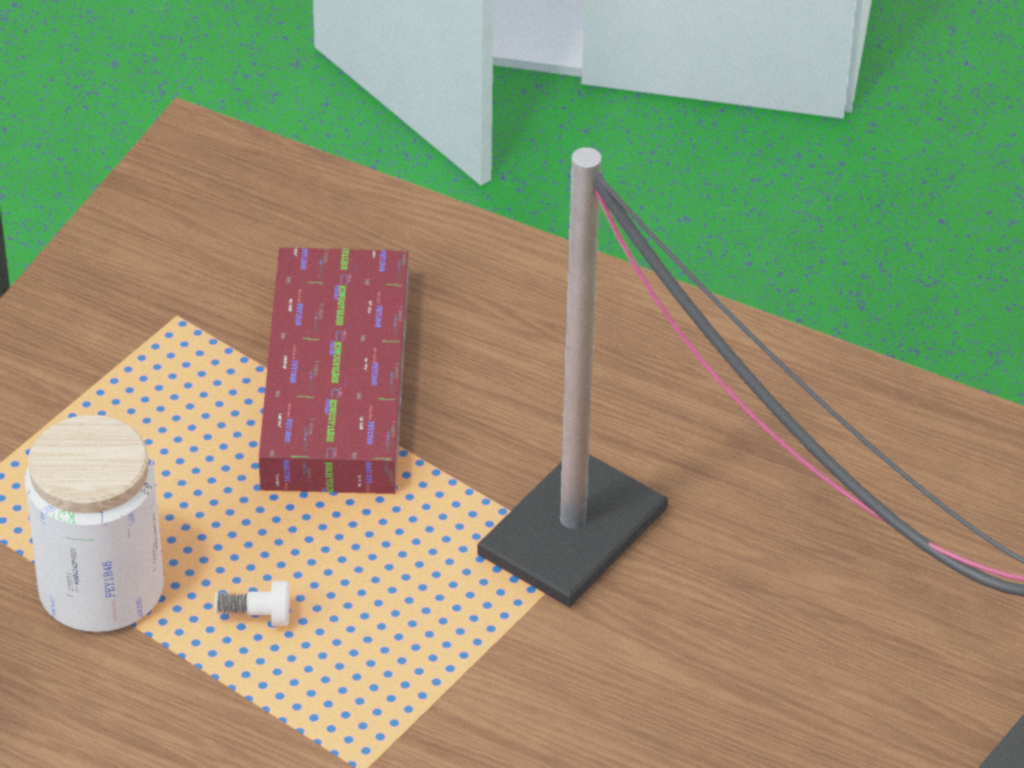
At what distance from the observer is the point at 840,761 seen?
244.6 centimetres

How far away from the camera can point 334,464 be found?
258.3 centimetres

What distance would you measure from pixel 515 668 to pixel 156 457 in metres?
0.319

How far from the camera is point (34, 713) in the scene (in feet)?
8.088

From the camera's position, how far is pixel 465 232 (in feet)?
9.161

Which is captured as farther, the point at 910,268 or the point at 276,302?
the point at 910,268

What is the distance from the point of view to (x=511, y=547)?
255.2cm

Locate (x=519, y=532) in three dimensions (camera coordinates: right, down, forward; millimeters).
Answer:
(5, 103, 2562)

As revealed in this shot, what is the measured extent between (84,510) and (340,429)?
243 millimetres

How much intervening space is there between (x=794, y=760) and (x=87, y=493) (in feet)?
1.637

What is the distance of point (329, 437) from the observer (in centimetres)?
259.3

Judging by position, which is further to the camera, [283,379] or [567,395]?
[283,379]

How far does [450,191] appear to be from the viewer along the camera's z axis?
153.48 inches

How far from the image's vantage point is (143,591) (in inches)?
98.41

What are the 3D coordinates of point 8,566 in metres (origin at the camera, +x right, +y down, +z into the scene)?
(-0.348, 0.126, 2.555)

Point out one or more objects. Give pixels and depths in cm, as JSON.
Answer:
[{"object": "bolt", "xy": [258, 603], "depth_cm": 250.6}, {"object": "jar", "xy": [94, 523], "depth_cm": 242.9}]

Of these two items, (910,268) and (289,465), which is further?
(910,268)

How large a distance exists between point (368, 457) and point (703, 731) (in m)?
0.314
